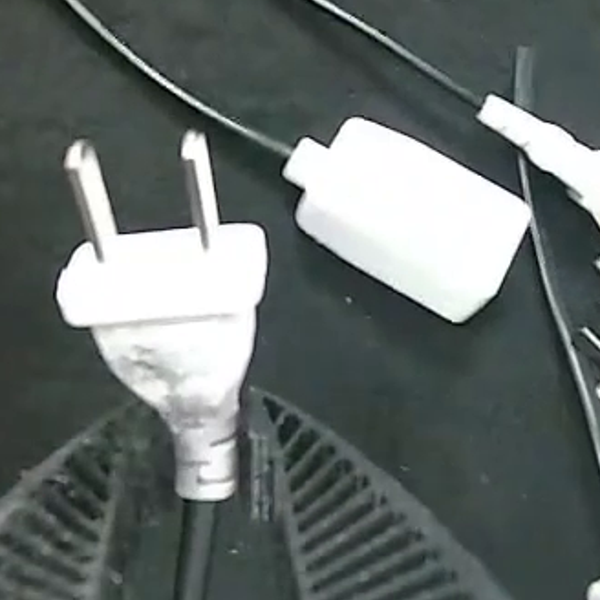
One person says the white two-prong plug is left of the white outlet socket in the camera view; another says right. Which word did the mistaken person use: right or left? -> Right.
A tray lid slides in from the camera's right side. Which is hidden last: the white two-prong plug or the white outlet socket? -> The white two-prong plug.
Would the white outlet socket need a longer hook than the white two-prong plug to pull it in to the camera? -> Yes.
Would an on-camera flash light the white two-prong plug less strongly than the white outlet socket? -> No.
